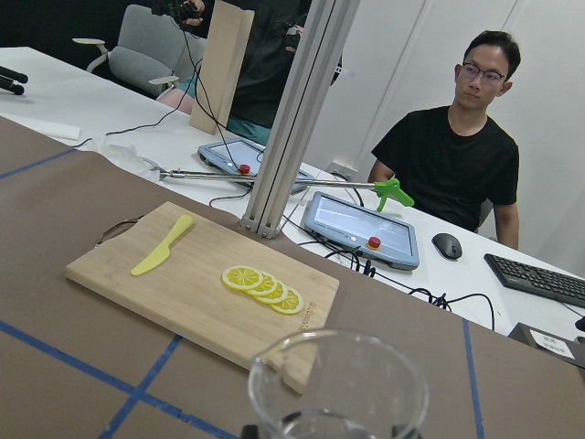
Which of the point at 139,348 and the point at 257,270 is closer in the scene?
the point at 139,348

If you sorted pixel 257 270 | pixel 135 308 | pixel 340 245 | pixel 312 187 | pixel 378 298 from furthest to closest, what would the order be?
pixel 312 187
pixel 340 245
pixel 378 298
pixel 257 270
pixel 135 308

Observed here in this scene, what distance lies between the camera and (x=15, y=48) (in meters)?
1.505

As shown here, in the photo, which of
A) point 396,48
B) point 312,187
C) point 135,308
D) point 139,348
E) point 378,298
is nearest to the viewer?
point 139,348

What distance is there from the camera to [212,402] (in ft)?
1.505

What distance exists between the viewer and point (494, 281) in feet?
3.765

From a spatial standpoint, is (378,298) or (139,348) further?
(378,298)

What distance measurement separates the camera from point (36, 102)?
1187mm

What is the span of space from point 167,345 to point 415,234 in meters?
0.822

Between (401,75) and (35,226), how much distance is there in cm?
221.1

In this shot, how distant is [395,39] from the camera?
2.342 meters

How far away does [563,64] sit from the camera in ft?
7.239

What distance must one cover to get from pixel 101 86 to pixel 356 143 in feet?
5.163

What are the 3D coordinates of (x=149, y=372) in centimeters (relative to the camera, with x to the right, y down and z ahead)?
(-15.8, 17.0, 46.4)

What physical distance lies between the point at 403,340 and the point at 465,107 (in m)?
1.158

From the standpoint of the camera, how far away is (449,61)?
232.1 cm

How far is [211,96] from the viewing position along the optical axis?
136.0 centimetres

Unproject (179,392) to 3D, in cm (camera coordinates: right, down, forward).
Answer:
(-12.3, 18.8, 45.6)

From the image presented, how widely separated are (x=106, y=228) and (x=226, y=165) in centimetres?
55.1

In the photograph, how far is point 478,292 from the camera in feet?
3.516

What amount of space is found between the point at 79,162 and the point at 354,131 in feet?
6.625

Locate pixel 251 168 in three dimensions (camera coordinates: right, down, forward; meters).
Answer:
(-0.118, -0.139, 1.194)

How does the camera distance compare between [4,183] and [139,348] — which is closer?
[139,348]
